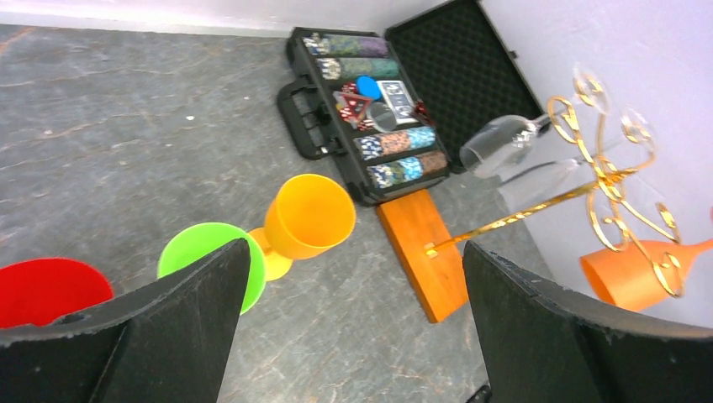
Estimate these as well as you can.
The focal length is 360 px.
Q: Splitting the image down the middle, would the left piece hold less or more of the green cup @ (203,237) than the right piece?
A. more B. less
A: A
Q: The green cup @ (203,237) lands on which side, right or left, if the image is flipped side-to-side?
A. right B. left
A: A
